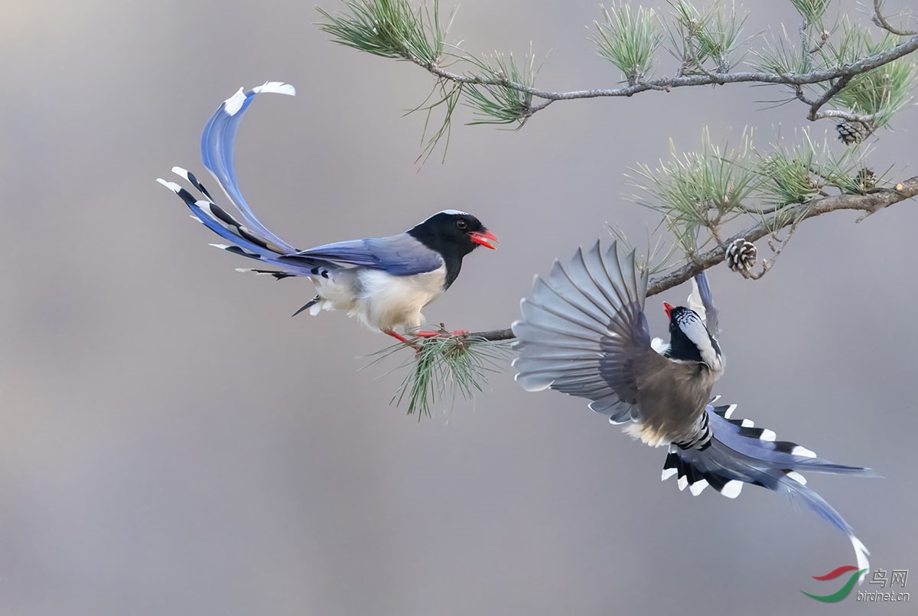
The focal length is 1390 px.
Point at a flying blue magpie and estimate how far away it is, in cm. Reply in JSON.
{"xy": [658, 379], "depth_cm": 161.6}
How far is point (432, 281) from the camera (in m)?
1.76
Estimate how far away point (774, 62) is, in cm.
171.2
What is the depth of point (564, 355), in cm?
155.9
